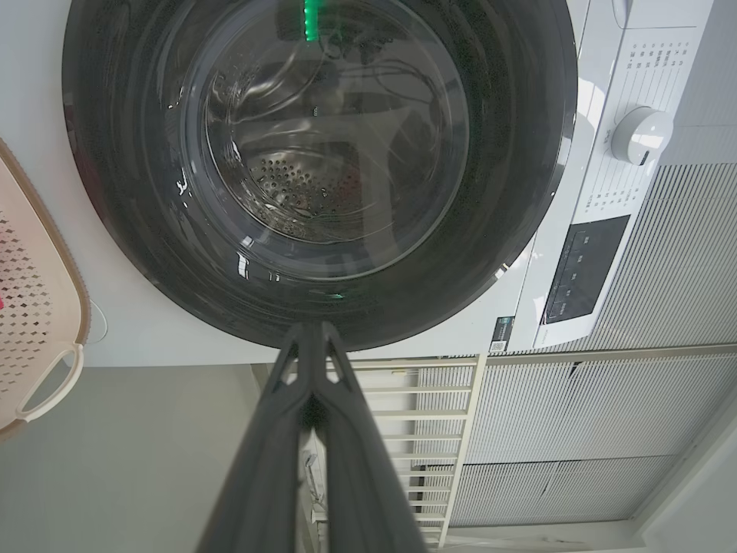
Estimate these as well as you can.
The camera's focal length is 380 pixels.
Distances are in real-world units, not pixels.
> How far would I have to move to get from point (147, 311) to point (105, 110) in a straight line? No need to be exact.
about 11in
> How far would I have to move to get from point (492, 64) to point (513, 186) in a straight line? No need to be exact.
about 5in
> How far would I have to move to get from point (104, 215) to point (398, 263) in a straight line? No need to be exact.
about 14in
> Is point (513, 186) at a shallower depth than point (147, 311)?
yes
